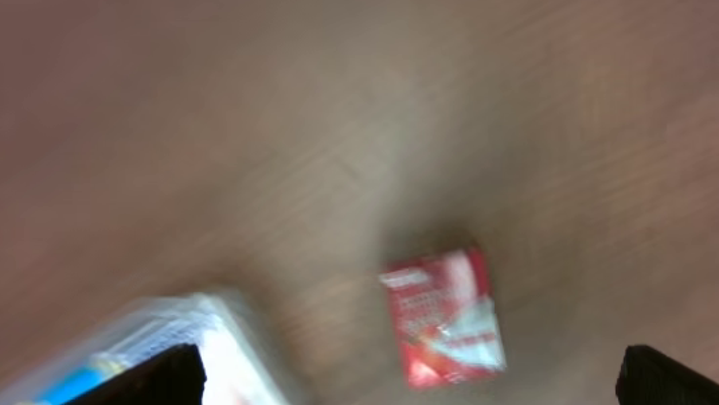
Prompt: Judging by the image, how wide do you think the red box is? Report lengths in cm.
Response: 7.1

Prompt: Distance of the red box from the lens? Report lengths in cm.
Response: 31.4

